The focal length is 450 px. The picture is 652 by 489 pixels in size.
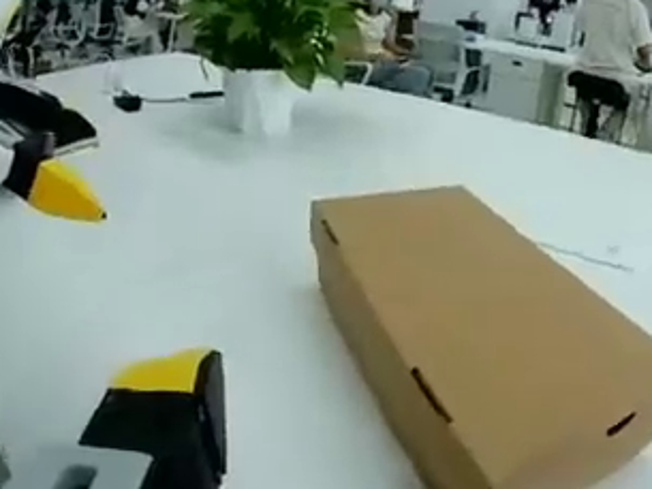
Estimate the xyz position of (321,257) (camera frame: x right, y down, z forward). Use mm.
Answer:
(-4, 11, 402)

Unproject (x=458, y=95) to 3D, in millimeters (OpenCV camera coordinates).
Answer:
(972, -1113, 3122)

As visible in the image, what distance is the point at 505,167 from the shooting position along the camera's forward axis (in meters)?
0.751

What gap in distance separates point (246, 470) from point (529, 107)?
3239mm

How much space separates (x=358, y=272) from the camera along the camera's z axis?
310 millimetres

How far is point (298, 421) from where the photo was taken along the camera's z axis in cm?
30.7

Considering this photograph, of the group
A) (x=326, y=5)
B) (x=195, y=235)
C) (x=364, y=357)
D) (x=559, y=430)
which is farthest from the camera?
(x=326, y=5)

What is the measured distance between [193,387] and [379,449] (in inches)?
8.72

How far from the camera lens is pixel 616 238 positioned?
51.9 cm

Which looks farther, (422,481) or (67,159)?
(67,159)

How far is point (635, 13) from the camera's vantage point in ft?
6.065

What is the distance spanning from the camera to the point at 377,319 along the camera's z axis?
271 millimetres

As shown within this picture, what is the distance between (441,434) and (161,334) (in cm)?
26.4

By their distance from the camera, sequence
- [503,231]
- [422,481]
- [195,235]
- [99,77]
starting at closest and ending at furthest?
[422,481]
[503,231]
[195,235]
[99,77]

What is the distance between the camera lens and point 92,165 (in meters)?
0.690

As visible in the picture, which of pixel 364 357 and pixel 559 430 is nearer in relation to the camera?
pixel 559 430

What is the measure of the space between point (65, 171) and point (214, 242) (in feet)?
0.933

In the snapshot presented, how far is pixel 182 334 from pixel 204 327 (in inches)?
0.82

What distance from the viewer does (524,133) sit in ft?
3.134

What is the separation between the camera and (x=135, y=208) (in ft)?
1.879

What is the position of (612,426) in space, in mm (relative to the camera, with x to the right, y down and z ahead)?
(132, 99, 180)
